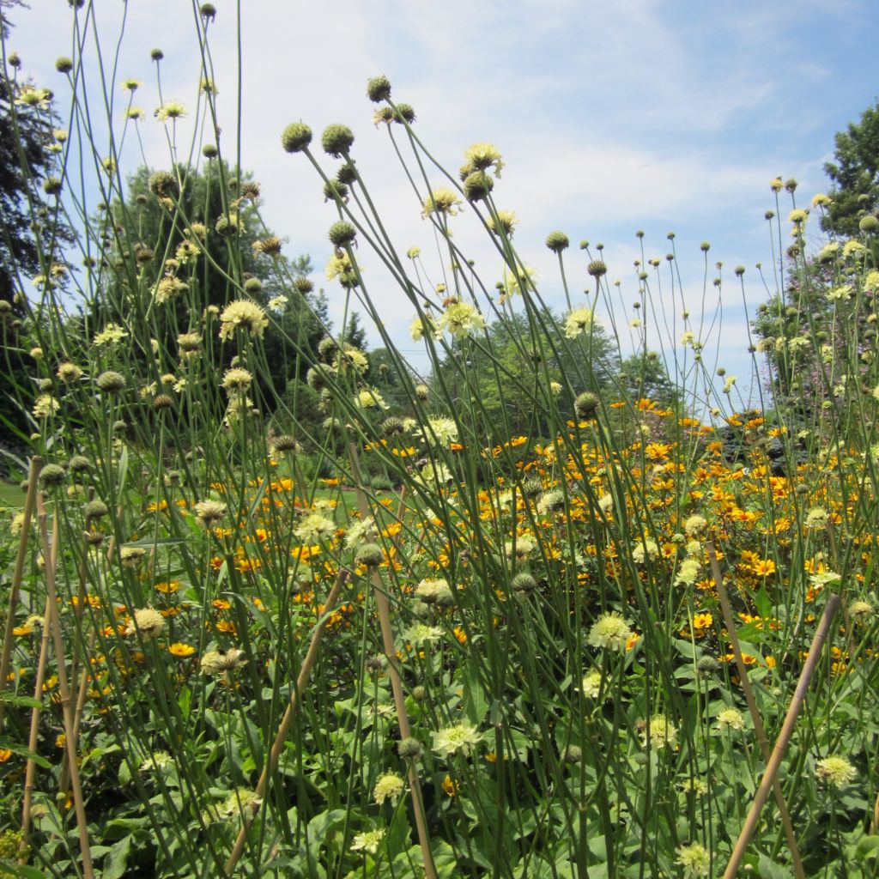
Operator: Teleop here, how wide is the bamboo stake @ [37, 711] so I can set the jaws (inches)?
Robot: 0.4 inches.
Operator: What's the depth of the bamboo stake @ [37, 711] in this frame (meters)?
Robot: 2.306 meters.
